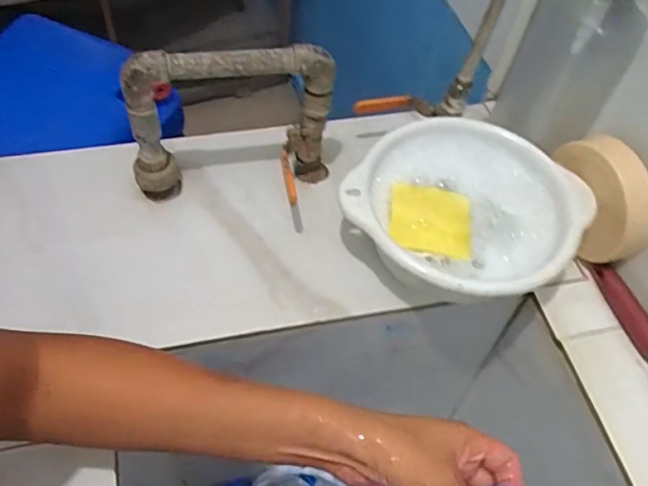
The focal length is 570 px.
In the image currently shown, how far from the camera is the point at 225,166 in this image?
2.100ft

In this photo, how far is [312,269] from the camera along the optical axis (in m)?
0.590

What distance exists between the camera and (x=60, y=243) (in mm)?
598

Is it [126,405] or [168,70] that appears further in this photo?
[168,70]

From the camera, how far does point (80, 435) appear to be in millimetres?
360

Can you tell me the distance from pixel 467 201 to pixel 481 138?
70 millimetres

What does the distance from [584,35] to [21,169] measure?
593 millimetres

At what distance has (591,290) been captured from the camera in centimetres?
58.7

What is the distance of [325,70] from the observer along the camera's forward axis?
20.74 inches

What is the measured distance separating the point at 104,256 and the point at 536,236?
1.445 ft

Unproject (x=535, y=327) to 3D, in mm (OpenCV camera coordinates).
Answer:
(214, 86, 596)

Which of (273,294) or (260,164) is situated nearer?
(273,294)

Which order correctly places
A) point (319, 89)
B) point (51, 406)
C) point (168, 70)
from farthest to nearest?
point (319, 89)
point (168, 70)
point (51, 406)

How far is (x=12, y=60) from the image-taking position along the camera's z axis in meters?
0.877

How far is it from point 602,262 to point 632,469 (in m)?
0.189

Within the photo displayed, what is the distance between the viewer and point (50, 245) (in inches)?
23.45

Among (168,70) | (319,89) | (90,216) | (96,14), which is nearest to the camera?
(168,70)

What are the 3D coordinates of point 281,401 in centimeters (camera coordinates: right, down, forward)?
(-2.8, 10.4, 37.2)

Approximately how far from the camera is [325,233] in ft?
2.004

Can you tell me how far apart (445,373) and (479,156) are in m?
0.268

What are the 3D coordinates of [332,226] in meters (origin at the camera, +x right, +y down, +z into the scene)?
(0.008, -0.017, 0.613)

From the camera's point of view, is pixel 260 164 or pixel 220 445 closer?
pixel 220 445

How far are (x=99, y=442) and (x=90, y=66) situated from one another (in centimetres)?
70.2
